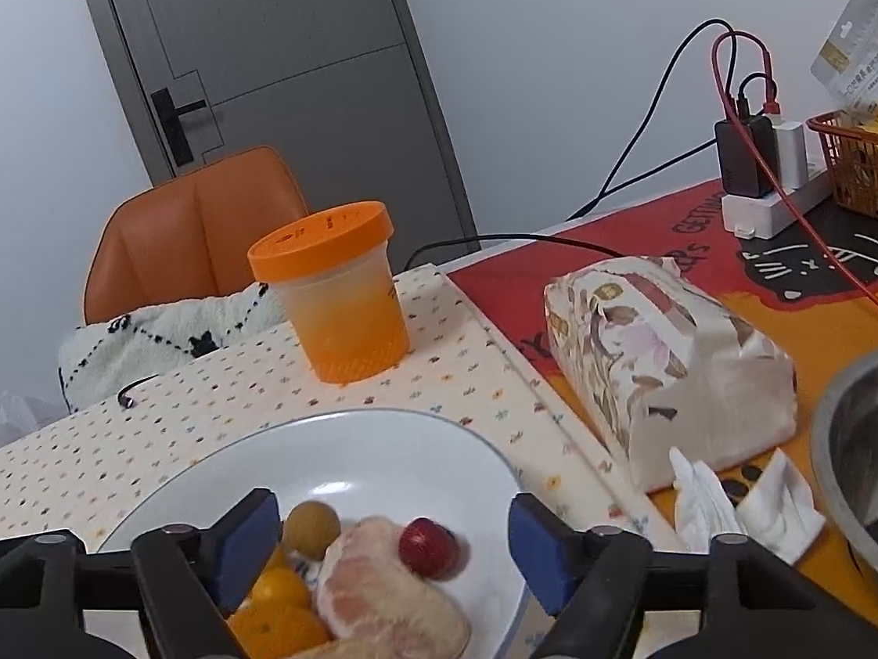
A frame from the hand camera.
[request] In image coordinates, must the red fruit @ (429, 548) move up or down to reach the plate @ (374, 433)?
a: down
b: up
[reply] b
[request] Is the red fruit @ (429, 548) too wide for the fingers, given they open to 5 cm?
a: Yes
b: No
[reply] b
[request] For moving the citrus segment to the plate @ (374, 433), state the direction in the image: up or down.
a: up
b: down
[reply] a
